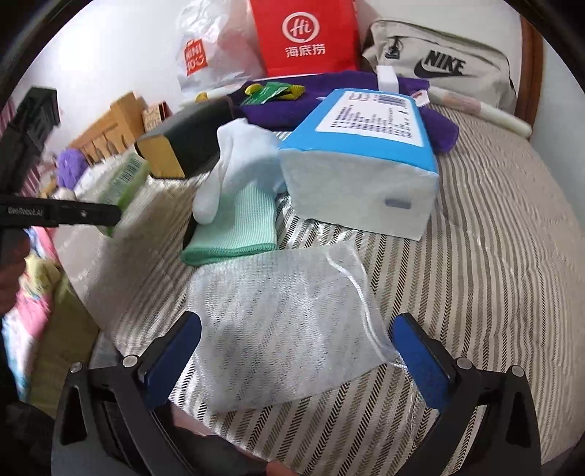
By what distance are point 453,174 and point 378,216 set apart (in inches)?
5.09

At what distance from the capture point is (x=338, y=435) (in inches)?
3.12

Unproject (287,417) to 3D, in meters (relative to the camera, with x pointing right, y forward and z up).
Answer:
(-0.005, 0.088, -0.082)

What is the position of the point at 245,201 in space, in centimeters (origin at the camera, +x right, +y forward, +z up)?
(-3.8, 16.1, 3.5)

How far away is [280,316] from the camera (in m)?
0.122

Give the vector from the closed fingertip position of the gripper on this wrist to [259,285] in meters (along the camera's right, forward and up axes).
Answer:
(-0.024, 0.006, 0.014)

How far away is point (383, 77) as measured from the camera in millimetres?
248

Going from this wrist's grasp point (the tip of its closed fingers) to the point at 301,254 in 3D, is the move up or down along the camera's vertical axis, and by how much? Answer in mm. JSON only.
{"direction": "up", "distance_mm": 33}

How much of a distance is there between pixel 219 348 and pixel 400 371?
0.099 metres

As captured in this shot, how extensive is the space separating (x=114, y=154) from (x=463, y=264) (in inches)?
62.74

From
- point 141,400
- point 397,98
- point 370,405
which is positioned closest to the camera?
point 141,400

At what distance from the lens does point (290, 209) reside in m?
0.169

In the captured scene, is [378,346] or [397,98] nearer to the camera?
[378,346]

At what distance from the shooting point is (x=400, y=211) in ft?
0.394

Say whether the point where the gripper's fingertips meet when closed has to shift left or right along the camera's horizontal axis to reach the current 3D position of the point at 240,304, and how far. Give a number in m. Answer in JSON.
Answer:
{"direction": "left", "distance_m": 0.035}

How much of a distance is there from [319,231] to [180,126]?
190mm

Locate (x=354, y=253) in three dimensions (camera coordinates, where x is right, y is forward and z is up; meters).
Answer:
(0.036, 0.139, -0.002)

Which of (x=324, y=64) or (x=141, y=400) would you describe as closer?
(x=141, y=400)

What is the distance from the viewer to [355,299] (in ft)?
0.399

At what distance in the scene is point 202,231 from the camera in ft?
0.516

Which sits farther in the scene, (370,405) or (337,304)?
(337,304)

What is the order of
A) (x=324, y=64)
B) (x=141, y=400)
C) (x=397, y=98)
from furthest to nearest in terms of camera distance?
1. (x=324, y=64)
2. (x=397, y=98)
3. (x=141, y=400)

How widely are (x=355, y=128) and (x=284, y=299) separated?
0.110 meters

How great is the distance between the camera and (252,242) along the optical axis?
0.146m

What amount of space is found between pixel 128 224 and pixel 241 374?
0.209 meters

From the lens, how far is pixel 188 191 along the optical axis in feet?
0.694

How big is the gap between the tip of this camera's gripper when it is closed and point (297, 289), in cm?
1.3
